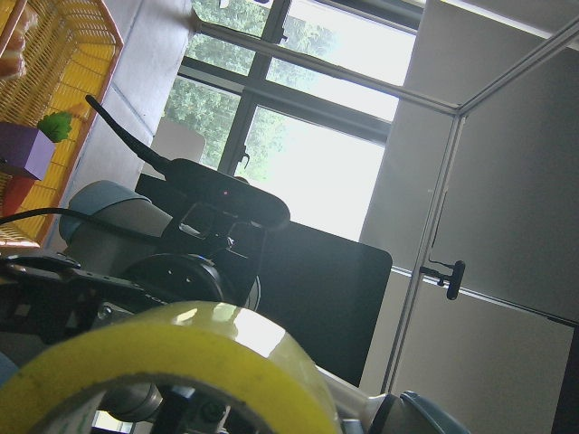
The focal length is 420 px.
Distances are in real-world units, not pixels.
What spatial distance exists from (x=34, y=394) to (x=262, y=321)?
0.200ft

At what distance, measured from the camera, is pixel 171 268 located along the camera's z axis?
28.4cm

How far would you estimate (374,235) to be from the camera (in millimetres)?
2455

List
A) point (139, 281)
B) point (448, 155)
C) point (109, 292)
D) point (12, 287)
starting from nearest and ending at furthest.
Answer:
1. point (12, 287)
2. point (109, 292)
3. point (139, 281)
4. point (448, 155)

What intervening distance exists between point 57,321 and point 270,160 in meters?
2.524

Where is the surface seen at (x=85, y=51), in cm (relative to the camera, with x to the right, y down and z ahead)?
(-35.7, -29.4, 73.3)

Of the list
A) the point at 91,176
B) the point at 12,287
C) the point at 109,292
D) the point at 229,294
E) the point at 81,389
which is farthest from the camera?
the point at 91,176

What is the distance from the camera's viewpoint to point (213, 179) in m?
0.309

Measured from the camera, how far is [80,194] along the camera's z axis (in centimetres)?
41.2

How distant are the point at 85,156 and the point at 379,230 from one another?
1844 mm

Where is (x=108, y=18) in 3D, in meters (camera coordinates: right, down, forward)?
(-0.297, -0.328, 0.685)

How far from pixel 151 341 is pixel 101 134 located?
95.2 cm

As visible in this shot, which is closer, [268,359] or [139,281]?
[268,359]

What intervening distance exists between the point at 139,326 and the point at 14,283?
121 mm

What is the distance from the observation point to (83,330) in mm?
195

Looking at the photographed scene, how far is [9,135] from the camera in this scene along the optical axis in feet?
1.897

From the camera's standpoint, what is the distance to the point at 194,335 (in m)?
0.101

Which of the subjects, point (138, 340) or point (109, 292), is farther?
point (109, 292)

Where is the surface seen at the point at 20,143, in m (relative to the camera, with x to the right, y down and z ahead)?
(-0.372, -0.105, 0.579)

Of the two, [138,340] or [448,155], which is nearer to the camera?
[138,340]

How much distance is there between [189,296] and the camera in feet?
0.908

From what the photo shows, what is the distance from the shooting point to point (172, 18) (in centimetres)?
114.3

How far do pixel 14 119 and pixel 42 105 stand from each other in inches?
2.71
